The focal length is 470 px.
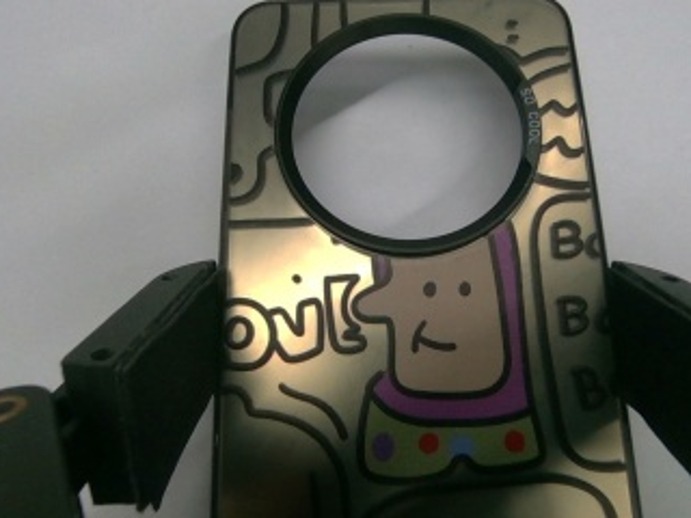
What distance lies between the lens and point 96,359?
64 mm

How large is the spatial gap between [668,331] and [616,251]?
43mm

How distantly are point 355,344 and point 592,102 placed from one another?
9.0 cm

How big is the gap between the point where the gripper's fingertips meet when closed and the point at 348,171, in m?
0.032

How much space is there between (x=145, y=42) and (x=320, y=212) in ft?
0.263

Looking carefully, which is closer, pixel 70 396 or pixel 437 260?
pixel 70 396

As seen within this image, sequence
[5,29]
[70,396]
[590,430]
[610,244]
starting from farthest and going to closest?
[5,29], [610,244], [590,430], [70,396]

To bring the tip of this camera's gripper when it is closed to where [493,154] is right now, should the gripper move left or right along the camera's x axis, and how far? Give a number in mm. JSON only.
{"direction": "right", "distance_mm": 24}

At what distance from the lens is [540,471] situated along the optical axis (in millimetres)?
82

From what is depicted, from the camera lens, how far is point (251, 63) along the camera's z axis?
9.7 centimetres

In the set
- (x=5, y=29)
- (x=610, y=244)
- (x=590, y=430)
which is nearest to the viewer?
(x=590, y=430)

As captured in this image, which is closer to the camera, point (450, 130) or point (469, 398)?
point (469, 398)

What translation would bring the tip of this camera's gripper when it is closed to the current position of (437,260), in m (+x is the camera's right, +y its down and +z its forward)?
(0.003, -0.007, -0.028)

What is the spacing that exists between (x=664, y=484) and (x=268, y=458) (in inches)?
3.15

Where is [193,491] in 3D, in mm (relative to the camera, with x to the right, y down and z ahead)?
(-30, 46, 92)

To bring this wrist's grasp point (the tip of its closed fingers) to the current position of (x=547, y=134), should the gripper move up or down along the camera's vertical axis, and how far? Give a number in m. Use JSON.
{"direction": "up", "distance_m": 0.032}

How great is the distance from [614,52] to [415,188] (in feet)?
0.222

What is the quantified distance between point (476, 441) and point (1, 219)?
121mm

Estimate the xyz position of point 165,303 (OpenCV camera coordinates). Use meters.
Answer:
(-0.029, 0.007, 0.077)

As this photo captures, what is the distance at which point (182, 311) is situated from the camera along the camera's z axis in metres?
0.077

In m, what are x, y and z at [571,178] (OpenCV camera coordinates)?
(0.043, -0.016, 0.088)

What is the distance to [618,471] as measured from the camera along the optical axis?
82 mm

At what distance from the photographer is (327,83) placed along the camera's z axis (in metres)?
0.123

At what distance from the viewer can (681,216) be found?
4.34 inches

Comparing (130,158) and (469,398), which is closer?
(469,398)

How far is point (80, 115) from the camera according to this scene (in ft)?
0.405

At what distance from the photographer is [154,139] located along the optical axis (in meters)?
0.121
